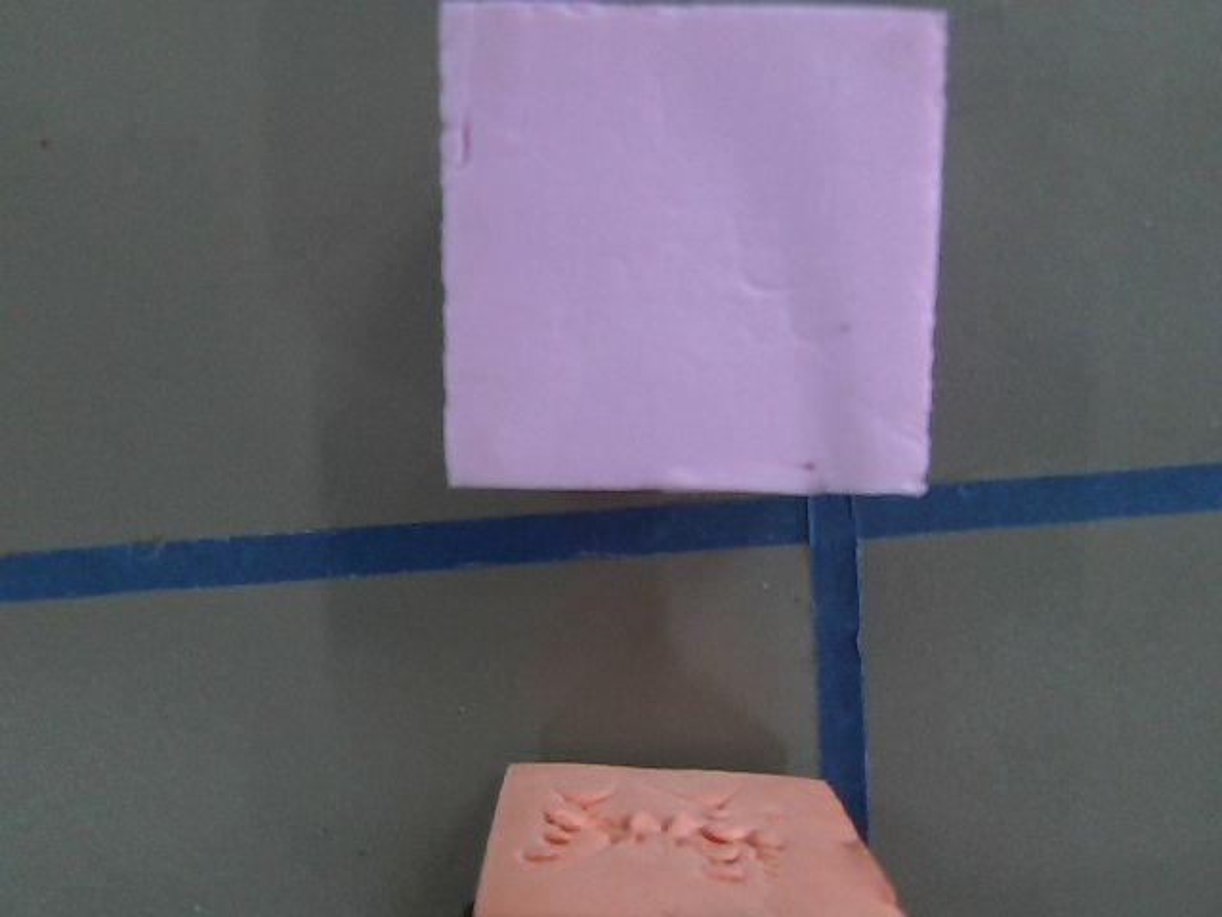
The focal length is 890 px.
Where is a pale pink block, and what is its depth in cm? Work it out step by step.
Pixel: (694, 191)
Edge pixels: (444, 244), (936, 251)
Apparent span = √((936 - 444)² + (251 - 244)²) = 492 px
Actual span ≈ 6.1 cm
Distance from the camera = focal length · actual span / apparent span = 890 · 6.1 / 492 = 11.0 cm
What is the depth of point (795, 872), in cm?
13.3
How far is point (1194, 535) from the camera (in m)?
0.177
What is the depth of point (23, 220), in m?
0.161
